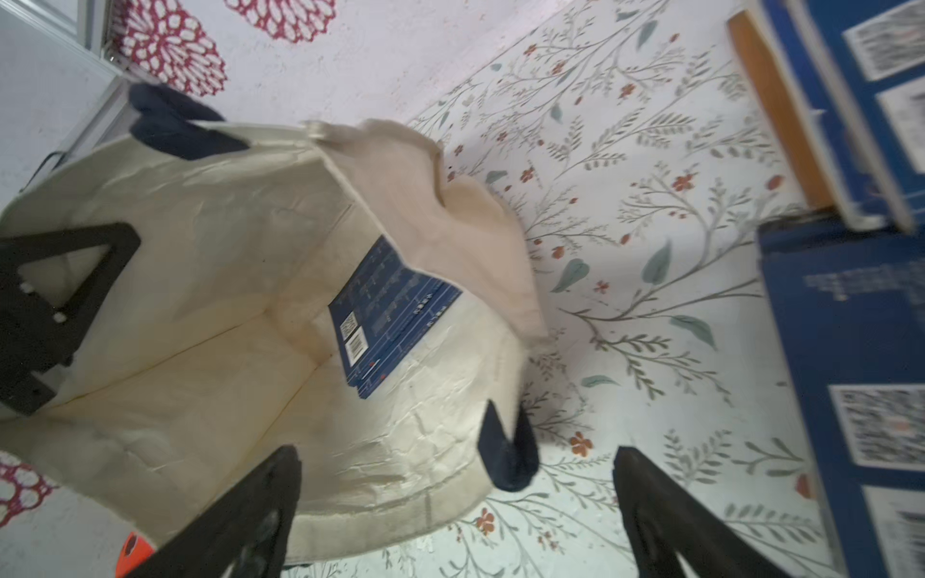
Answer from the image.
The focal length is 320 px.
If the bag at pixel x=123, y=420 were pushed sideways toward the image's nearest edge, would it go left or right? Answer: Left
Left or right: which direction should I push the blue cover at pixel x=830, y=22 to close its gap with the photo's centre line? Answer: Left
